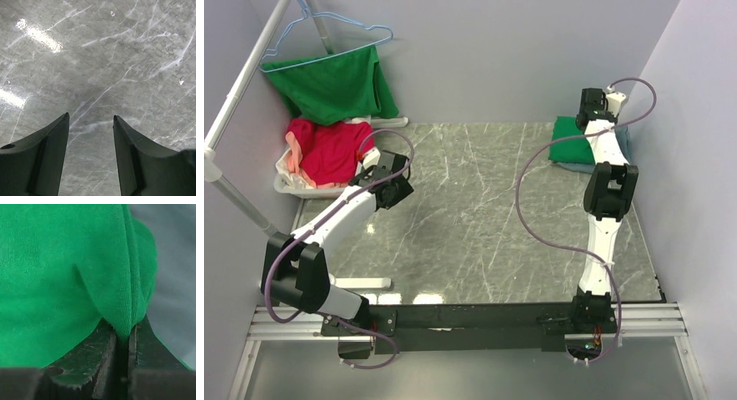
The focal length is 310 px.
is the dusty blue-grey cloth t-shirt at (194, 271) nearer to camera compared to the surface at (11, 291) -> No.
Quick one: the surface at (106, 205) or the surface at (22, 304), which is farther out from the camera? -> The surface at (22, 304).
how about the surface at (59, 285), is it farther than 70 millimetres from the camera -> Yes.
how far is it the surface at (106, 205) to the dusty blue-grey cloth t-shirt at (194, 271) -> Roughly 124 millimetres.
